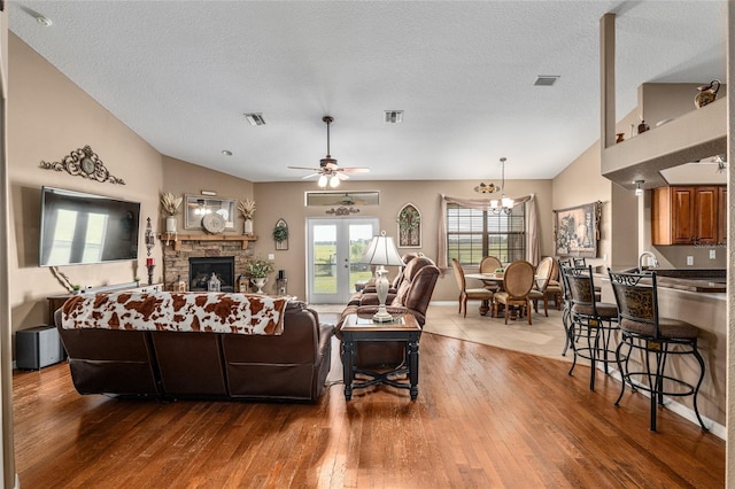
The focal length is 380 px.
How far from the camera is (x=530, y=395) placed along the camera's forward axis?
10.6ft

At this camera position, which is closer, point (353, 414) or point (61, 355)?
point (353, 414)

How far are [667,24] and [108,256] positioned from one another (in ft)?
23.1

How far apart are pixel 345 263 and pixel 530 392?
5.33m

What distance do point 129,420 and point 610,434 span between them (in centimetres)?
340

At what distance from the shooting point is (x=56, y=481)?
6.86ft

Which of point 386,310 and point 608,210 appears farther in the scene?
point 608,210

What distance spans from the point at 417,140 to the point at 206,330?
14.9 feet

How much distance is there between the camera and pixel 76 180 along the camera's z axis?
489 cm

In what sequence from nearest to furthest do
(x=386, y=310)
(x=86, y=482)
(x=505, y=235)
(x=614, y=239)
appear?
(x=86, y=482) → (x=386, y=310) → (x=614, y=239) → (x=505, y=235)

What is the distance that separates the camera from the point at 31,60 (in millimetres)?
4121

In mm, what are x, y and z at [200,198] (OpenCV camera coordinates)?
(-3198, -890, 7262)

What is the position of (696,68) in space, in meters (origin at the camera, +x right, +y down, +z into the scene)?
(3.77, -2.02, 4.34)

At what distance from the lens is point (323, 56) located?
12.5ft

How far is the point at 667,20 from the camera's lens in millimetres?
3420

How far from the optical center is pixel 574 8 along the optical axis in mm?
3230

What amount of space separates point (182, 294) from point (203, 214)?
16.0ft

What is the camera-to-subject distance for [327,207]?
821 centimetres

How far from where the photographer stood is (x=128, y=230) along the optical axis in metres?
5.73

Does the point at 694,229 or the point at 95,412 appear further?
the point at 694,229

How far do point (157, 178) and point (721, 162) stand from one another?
7621 millimetres

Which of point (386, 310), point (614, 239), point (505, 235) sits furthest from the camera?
point (505, 235)

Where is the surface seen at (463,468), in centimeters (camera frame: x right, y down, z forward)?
(55, 129, 218)
